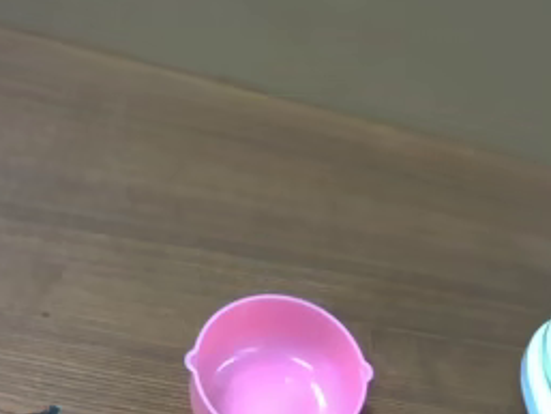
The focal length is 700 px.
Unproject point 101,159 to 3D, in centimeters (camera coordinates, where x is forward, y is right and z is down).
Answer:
(46.9, -10.7, -3.0)

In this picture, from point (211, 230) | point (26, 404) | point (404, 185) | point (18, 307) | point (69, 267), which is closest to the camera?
point (26, 404)

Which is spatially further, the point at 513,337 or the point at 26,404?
the point at 513,337

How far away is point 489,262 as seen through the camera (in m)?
0.463

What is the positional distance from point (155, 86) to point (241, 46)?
82 millimetres

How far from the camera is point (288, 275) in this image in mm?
406

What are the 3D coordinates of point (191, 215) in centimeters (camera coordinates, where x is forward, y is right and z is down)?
(43.6, -4.8, 0.5)

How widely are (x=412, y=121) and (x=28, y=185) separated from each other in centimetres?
33.6

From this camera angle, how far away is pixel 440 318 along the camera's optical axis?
400 mm

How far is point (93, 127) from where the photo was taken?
50.1 cm

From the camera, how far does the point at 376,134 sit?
0.599 meters

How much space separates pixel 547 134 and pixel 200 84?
31.6 cm

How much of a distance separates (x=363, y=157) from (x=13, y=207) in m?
0.260

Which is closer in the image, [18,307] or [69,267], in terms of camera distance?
[18,307]

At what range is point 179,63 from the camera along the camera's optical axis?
2.025ft

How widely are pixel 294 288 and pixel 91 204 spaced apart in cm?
12.7

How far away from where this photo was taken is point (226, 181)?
1.572 ft

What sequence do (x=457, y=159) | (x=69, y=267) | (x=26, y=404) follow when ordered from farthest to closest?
(x=457, y=159) > (x=69, y=267) > (x=26, y=404)

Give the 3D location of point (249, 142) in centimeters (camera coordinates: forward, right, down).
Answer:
(53.4, -1.7, -4.8)

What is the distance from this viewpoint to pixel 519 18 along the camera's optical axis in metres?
0.567

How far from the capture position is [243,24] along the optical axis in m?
0.596

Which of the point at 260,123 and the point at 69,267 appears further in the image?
the point at 260,123

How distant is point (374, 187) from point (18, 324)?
27.0cm
